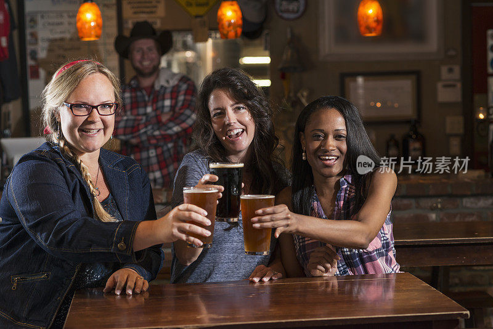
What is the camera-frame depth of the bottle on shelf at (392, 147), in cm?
525.4
